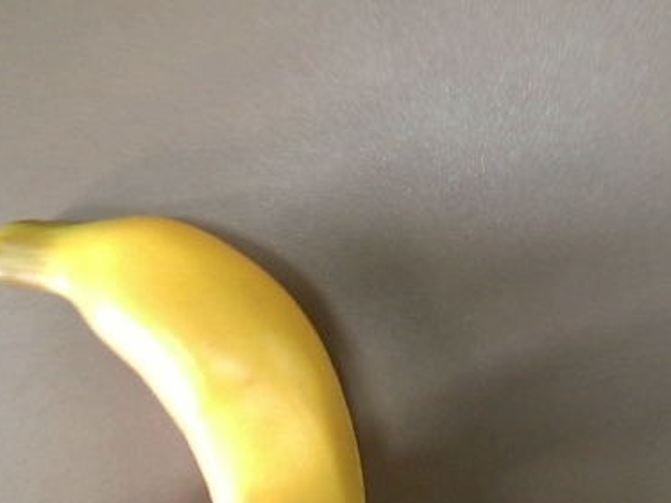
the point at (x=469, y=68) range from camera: 174 mm.
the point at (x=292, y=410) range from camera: 164 mm.
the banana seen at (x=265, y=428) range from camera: 163 mm.
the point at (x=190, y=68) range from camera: 186 mm.
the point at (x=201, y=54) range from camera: 185 mm.
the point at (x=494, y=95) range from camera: 174 mm.
